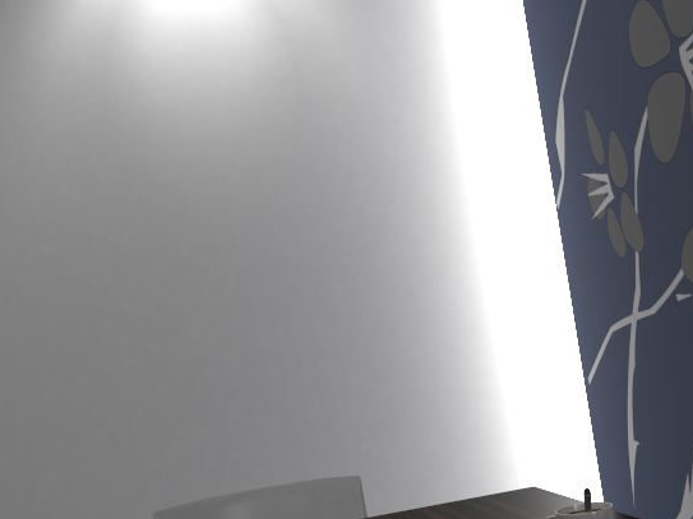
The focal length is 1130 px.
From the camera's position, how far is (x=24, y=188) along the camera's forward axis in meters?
4.60

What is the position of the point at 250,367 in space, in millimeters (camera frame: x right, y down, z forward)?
(-385, 437, 4683)

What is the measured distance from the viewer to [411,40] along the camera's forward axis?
492cm

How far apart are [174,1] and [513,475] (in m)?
2.46

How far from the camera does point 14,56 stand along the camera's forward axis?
4638 mm

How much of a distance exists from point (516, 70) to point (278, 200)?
1225mm

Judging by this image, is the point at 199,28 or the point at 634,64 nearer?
the point at 634,64

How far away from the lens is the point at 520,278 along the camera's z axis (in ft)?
16.1

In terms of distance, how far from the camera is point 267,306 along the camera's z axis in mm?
4715

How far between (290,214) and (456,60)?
102cm

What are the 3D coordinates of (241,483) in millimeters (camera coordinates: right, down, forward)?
(-413, 891, 4635)

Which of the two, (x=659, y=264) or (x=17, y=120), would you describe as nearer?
(x=659, y=264)

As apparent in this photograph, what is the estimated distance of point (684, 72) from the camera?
341 cm

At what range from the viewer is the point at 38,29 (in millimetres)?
4665

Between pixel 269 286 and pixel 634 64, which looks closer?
pixel 634 64

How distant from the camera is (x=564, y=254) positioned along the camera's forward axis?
4.62m

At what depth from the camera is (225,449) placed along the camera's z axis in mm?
4637

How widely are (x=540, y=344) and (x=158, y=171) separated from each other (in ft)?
5.83

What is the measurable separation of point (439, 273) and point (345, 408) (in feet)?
2.27

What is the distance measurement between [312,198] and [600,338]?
133cm

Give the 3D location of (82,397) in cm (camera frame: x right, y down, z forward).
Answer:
(-103, 53, 457)
